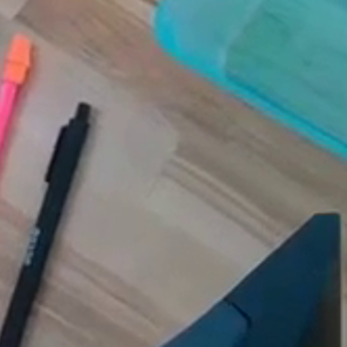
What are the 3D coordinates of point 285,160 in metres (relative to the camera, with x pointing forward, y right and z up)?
(0.329, 0.055, 0.006)

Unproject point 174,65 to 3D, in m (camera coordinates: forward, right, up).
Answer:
(0.356, 0.002, 0.056)

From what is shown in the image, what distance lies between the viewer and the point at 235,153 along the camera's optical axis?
0.338 meters

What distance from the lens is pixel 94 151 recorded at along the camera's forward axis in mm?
361

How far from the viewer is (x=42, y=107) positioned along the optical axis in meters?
0.375

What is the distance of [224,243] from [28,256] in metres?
0.095

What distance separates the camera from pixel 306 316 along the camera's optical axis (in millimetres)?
70

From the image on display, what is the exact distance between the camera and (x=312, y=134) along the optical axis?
1.059 ft

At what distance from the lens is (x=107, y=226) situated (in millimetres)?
352

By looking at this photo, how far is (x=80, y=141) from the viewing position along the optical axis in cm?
36.2

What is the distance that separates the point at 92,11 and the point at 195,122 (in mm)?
86

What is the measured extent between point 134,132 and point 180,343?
0.292m

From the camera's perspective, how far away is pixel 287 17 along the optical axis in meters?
0.341

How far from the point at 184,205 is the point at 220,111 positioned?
1.96 inches

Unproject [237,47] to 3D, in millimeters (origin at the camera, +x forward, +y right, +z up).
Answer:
(348, 33, 65)

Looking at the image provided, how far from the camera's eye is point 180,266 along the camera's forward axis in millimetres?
336

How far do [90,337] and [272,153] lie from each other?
0.122 m

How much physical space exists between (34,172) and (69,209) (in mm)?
28
